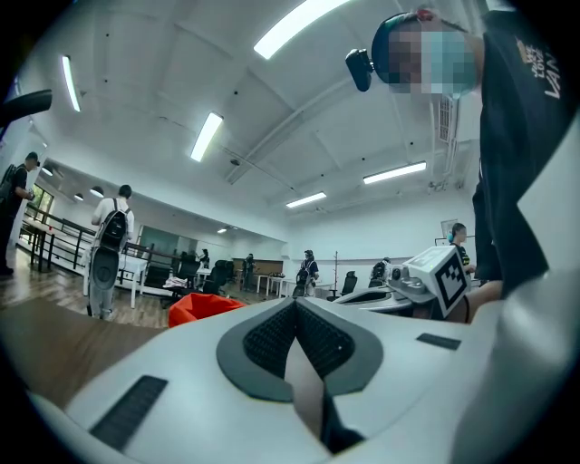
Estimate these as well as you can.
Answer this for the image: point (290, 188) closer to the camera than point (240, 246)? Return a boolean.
true
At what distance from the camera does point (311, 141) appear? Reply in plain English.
It's about 2.47m away.
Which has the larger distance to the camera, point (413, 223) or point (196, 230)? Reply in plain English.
Point (196, 230), I'd say.
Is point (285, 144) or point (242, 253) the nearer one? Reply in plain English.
The nearer one is point (285, 144).
